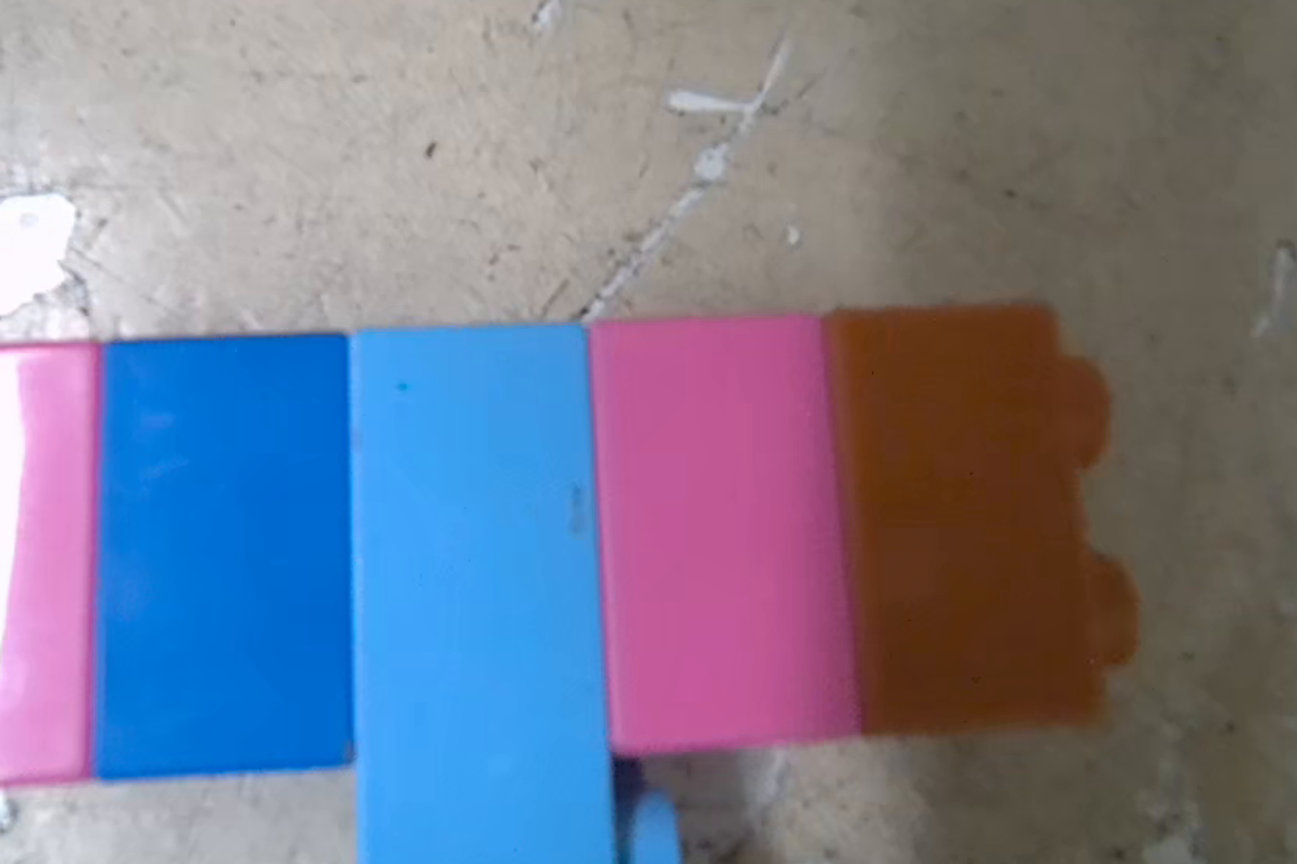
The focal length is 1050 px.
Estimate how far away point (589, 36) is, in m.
0.12
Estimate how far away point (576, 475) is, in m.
0.08
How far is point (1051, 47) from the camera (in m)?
0.13
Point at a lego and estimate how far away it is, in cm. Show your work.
Pixel: (220, 691)
Edge pixels: (98, 557), (349, 557)
Size in pixels = 349 - 98 = 251 px
Actual size: about 1.9 cm
Distance from the camera = focal length * actual size / size in pixels = 1050 * 1.9 / 251 = 7.9 cm
